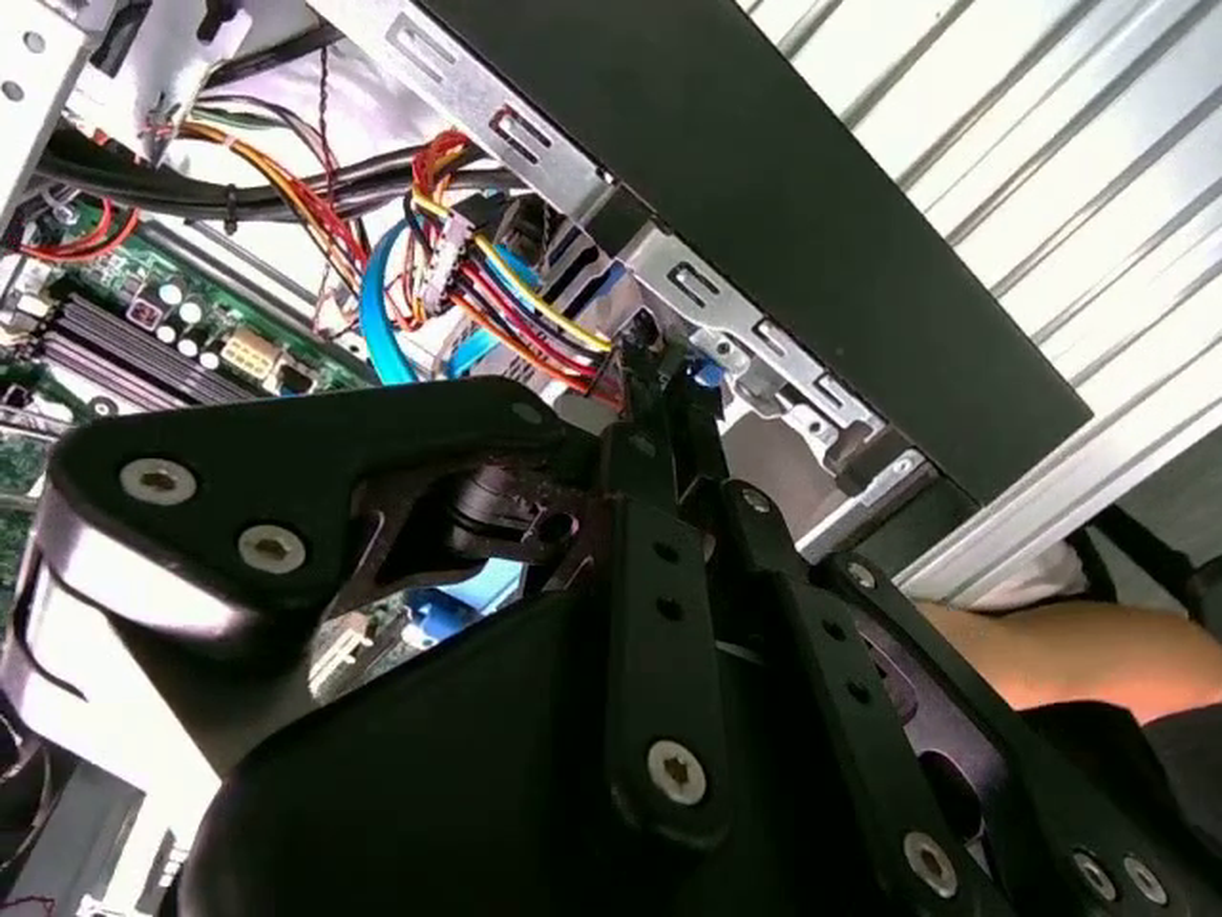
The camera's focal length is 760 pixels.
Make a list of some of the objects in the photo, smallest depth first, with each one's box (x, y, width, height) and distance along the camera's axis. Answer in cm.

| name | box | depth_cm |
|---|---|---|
| blue cable | [359, 222, 59, 164] | 15.5 |
| black cable bundle | [38, 130, 483, 92] | 20.0 |
| green motherboard | [65, 237, 305, 157] | 29.8 |

